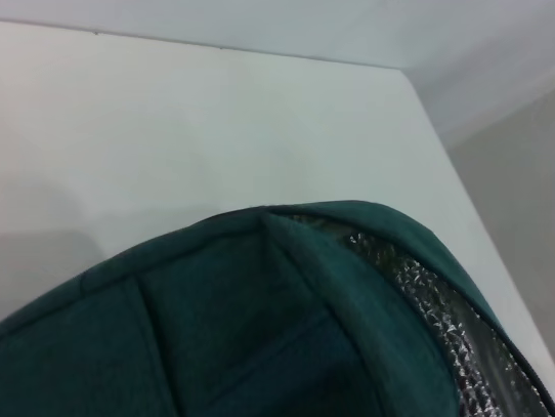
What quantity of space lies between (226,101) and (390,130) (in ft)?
0.92

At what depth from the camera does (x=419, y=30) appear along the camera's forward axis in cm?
72.6

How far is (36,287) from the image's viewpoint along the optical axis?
329 millimetres

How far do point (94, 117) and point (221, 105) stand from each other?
13.5 cm

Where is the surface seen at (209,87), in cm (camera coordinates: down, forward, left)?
(-10.1, 51.9, 5.7)

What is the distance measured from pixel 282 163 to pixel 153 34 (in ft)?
0.50

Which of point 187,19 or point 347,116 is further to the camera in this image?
point 347,116

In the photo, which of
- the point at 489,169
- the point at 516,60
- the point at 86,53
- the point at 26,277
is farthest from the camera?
the point at 489,169

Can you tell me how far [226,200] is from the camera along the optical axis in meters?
0.47

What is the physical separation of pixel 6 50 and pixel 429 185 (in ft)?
1.69

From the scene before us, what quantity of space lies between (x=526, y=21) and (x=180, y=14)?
0.57m

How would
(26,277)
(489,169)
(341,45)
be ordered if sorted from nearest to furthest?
(26,277) → (341,45) → (489,169)

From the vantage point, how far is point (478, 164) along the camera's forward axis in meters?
1.65

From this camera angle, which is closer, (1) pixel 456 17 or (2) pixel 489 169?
(1) pixel 456 17

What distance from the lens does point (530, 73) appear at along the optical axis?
1212 mm

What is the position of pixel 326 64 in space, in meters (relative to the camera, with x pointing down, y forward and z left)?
(-0.160, 0.695, -0.054)

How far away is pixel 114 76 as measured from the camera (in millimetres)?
443

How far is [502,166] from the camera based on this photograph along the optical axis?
161.8 centimetres

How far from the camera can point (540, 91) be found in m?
1.44

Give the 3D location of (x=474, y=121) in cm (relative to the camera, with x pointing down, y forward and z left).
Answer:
(-20.0, 145.7, -45.2)

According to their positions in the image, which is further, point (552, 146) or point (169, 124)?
point (552, 146)

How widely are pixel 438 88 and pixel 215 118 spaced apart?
2.024 feet

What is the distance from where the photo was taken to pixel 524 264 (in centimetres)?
165.4
